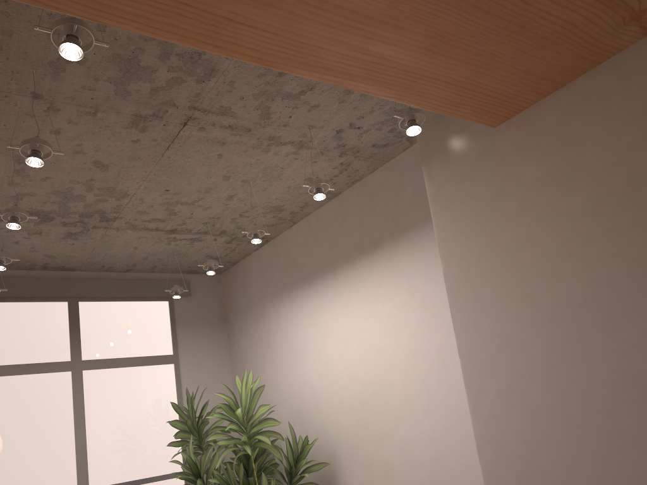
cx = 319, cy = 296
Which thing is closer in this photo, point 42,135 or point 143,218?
point 42,135

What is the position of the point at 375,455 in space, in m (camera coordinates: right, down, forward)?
(0.43, 1.21, 4.25)

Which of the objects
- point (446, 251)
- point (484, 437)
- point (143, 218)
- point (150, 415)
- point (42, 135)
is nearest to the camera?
point (484, 437)

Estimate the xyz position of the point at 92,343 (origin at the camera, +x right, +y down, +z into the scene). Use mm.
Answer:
(-2253, 469, 5537)

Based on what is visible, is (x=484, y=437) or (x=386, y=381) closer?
(x=484, y=437)

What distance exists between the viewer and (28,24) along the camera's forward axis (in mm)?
2301

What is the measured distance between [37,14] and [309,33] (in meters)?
1.30

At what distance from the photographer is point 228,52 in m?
1.72

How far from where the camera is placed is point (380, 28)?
1.71 metres

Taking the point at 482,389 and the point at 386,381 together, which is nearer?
the point at 482,389

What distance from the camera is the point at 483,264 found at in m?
2.53

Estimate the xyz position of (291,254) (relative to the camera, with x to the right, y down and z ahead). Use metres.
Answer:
(-0.26, -0.39, 5.23)

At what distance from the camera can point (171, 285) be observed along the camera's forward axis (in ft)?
20.0

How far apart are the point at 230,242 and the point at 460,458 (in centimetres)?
301

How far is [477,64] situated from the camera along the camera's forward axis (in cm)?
197

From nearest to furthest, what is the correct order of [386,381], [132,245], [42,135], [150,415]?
[42,135] → [386,381] → [132,245] → [150,415]

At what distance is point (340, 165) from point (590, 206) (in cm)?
222

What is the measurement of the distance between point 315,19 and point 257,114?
1652 mm

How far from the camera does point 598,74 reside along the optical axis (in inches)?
82.4

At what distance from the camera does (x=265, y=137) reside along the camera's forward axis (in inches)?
138

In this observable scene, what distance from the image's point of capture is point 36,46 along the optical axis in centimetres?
243

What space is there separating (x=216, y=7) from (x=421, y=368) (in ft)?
9.28

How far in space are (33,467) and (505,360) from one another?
4.42 m
